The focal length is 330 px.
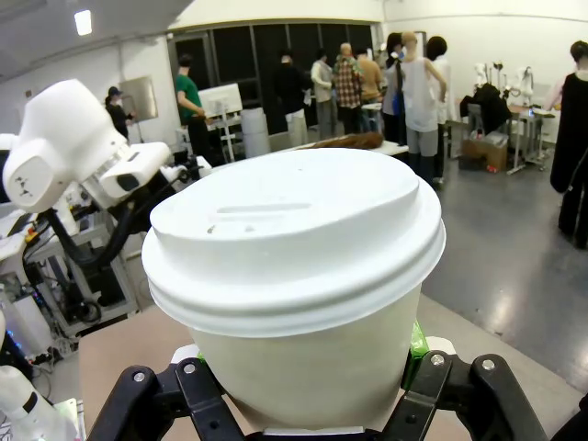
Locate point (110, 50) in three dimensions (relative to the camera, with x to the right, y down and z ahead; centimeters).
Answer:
(-323.4, -311.3, 469.1)

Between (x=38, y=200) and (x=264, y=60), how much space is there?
681.1 centimetres

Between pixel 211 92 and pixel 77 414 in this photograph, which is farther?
pixel 211 92

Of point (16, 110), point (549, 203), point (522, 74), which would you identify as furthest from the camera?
point (16, 110)

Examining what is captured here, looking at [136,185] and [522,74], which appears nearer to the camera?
[136,185]

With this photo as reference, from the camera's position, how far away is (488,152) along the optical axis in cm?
390.0

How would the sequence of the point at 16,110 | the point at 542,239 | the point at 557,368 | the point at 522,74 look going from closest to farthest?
the point at 557,368
the point at 542,239
the point at 522,74
the point at 16,110

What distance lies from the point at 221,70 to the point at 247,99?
2.650ft

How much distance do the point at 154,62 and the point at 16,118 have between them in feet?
8.993

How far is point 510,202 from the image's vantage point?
3.033 meters

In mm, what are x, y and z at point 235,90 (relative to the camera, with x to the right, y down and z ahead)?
(-896, -2093, 4773)

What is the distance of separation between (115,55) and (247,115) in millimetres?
2898

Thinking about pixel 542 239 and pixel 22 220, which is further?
pixel 542 239

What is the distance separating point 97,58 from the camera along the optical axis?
15.096 feet

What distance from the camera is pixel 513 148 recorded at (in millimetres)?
3953

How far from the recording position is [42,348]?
180.5cm

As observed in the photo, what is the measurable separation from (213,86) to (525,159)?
5.532m

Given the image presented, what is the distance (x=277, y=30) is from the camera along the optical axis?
6.153 metres

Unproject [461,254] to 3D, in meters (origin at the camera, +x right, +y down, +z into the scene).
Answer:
(1.290, 0.209, 2.365)

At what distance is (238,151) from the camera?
5.134 meters

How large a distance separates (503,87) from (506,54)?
1.488 m

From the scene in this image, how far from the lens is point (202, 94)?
442.6 cm

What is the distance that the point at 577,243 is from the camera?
216.6cm
